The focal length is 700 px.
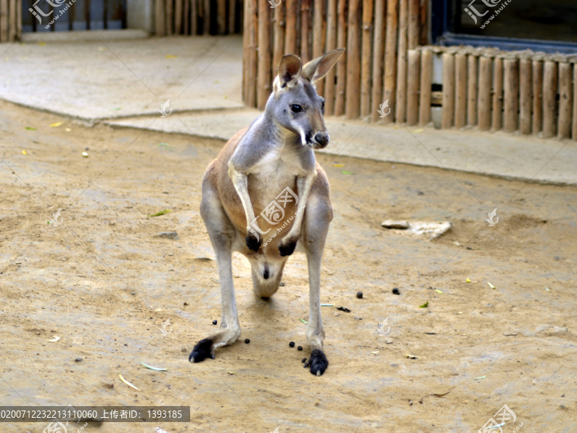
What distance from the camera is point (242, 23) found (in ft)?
47.5

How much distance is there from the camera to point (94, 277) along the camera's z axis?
4606 millimetres

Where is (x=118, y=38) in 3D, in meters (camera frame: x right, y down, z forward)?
(-3.24, -3.38, 13.27)

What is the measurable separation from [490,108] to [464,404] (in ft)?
17.3

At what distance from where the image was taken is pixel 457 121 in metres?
8.30

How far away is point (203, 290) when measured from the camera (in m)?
4.77

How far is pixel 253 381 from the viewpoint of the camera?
3691 mm

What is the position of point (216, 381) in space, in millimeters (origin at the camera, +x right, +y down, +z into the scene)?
(-375, 857, 3638)

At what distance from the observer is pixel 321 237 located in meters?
3.99

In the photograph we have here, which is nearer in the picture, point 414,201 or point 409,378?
point 409,378

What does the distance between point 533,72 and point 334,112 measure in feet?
7.82

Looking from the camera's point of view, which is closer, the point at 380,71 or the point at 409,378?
the point at 409,378

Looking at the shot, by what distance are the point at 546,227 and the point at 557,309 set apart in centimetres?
144

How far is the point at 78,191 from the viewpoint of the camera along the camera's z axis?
5964mm

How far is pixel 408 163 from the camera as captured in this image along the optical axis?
24.0ft

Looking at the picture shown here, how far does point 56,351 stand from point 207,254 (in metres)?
1.79

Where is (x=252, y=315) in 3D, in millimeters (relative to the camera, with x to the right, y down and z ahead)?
(-232, 646, 4555)

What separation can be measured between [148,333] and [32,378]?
2.99 ft

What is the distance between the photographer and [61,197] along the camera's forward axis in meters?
5.77

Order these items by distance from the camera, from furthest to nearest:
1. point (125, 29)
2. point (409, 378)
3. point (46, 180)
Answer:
point (125, 29) > point (46, 180) > point (409, 378)

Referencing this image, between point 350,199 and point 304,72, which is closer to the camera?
point 304,72

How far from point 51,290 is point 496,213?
3887 mm

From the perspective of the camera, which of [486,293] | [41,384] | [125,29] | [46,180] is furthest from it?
[125,29]
